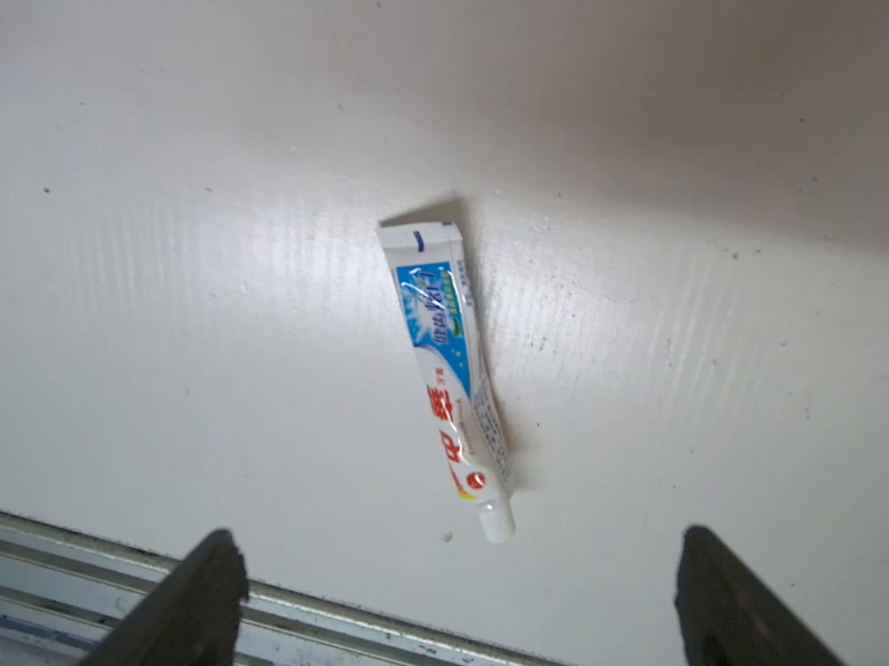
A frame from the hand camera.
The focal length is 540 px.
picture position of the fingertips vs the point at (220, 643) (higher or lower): higher
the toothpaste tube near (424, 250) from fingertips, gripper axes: left: 0.4 inches, then up: 0.5 inches, then forward: 3.5 inches
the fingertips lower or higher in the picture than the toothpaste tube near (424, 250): lower
